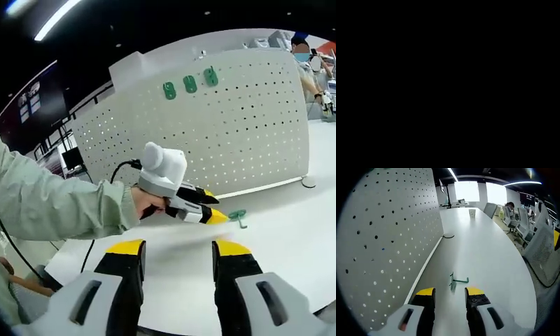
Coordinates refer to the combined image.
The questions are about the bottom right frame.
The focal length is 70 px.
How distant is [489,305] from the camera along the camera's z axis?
50mm

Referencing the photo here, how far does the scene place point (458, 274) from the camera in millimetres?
185

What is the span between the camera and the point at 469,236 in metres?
0.335

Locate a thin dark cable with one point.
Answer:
(448, 237)

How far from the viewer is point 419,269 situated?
0.639 feet

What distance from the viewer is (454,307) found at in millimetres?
122

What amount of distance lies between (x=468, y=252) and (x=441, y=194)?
564.5 cm

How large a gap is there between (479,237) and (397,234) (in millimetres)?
323

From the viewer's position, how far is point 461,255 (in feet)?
0.798

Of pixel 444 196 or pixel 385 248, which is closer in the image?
pixel 385 248

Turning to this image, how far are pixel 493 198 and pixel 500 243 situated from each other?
19.976 feet

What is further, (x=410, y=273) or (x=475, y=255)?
(x=475, y=255)

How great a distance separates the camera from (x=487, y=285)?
0.146 meters

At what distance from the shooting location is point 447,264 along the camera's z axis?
0.722ft

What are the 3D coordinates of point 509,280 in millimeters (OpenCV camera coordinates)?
(160, 70, 138)

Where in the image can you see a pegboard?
(385,238)

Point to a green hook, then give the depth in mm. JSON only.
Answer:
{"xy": [461, 281], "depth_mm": 161}

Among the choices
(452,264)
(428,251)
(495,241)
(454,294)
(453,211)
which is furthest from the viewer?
(453,211)

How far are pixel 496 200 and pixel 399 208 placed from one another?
20.861ft

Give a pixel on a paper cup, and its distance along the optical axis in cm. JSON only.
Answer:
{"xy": [472, 213], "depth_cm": 60.4}

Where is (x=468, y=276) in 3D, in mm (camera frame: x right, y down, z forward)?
(49, 57, 177)
